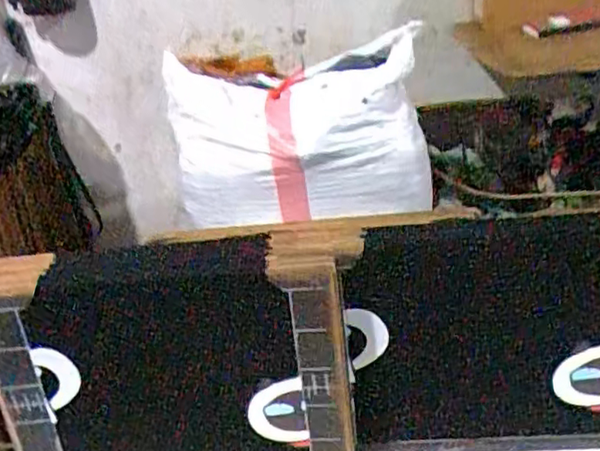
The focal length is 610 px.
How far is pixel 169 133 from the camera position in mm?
2031

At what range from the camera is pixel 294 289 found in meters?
1.303

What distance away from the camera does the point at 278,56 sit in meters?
2.059

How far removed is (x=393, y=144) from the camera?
131.0 centimetres

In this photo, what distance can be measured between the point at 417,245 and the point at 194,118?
1.899ft

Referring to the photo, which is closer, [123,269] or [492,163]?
[123,269]

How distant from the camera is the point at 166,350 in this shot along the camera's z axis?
1.404 metres

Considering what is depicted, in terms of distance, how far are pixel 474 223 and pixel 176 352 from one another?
0.732 meters

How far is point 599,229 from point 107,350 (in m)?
1.124

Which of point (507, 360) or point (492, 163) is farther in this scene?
point (492, 163)

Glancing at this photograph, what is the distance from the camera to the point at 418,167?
4.442 ft

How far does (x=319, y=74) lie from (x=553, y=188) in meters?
0.876

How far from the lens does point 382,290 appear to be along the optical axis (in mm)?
1363

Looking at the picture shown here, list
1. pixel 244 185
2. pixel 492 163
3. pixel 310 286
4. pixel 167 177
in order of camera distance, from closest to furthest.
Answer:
pixel 310 286 < pixel 244 185 < pixel 492 163 < pixel 167 177

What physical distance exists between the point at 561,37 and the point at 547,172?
17.71 inches

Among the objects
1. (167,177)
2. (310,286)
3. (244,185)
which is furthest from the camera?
(167,177)

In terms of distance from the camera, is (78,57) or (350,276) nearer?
(350,276)

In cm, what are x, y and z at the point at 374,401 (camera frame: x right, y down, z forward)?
(18.7, 44.2, 151.8)

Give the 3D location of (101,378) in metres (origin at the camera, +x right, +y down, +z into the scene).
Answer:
(-0.467, 0.358, 1.425)

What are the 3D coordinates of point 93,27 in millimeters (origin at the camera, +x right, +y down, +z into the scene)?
(-681, -653, 2000)

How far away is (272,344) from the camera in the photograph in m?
1.378

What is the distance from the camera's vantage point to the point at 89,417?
146.6 centimetres

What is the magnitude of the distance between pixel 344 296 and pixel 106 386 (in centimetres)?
61.0
